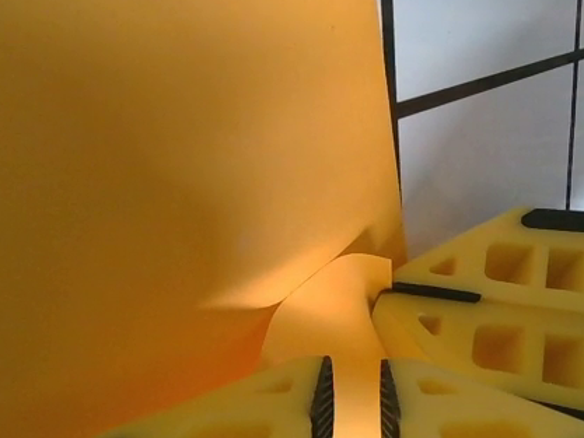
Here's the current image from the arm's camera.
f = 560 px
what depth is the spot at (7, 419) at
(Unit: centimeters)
8.6cm
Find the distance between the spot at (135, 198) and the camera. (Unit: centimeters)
9.0cm
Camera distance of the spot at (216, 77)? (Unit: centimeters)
9.4cm
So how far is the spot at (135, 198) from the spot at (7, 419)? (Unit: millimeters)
36mm
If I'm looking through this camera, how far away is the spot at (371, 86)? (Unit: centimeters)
11.8cm
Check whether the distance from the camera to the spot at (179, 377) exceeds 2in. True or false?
true
